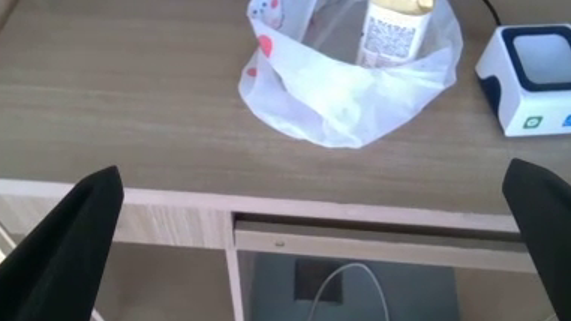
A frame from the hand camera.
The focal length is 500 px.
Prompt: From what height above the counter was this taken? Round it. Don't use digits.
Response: Forty-one centimetres.

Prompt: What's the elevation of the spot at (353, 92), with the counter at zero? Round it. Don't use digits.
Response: Eight centimetres.

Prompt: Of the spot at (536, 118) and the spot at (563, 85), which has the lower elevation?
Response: The spot at (536, 118).

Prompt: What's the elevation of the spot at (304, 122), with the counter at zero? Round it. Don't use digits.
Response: Four centimetres.

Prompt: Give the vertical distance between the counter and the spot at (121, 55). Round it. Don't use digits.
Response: Zero centimetres.

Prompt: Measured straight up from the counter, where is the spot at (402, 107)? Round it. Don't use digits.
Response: Four centimetres.

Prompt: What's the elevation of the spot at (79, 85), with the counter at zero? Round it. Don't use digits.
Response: Zero centimetres.

